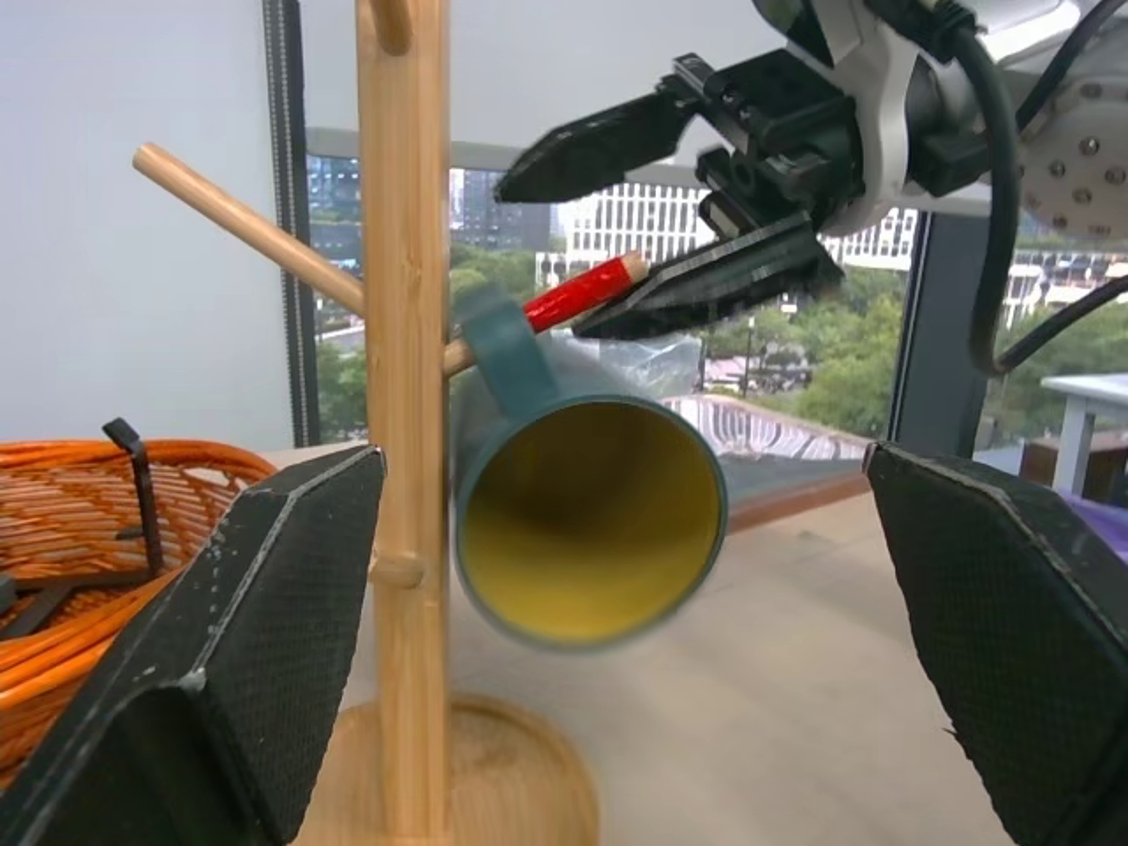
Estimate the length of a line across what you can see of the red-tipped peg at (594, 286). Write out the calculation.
Real span ≈ 3.6 cm
Edge pixels: (528, 321), (642, 262)
Span in the image = sqrt((642 - 528)^2 + (321 - 262)^2) = 128 px
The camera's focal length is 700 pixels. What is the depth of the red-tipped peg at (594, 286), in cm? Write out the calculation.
Depth = focal length * real span / span in the image = 700 * 3.6 / 128 = 19.7 cm
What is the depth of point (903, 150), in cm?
20.3
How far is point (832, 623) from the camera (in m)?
0.40
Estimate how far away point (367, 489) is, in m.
0.09
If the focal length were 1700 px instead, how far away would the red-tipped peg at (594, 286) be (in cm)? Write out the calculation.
Depth = focal length * real span / span in the image = 1700 * 3.6 / 128 = 47.8 cm
